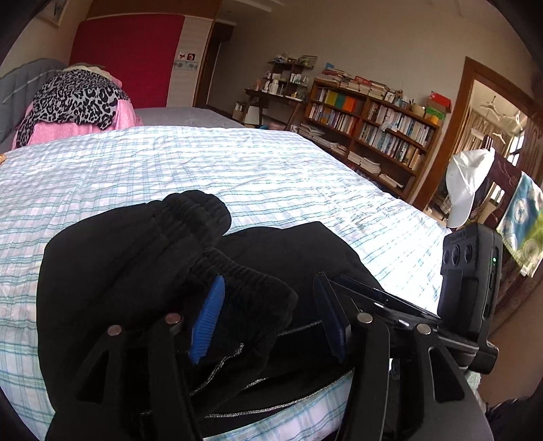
Operator: Quick check: how far is the spot at pixel (174, 330) from the spot at pixel (384, 189)?
(A) 8215 millimetres
(B) 4313 millimetres
(C) 2264 millimetres
(D) 1189 millimetres
Robot: C
Operator: what depth is the spot at pixel (116, 178) at
(A) 1503 millimetres
(B) 347 millimetres
(C) 722 millimetres
Robot: B
Operator: Find the distance between the spot at pixel (423, 295) and the camera.
(A) 2597 millimetres
(B) 263 millimetres
(C) 564 millimetres
(D) 1210 millimetres
Robot: B
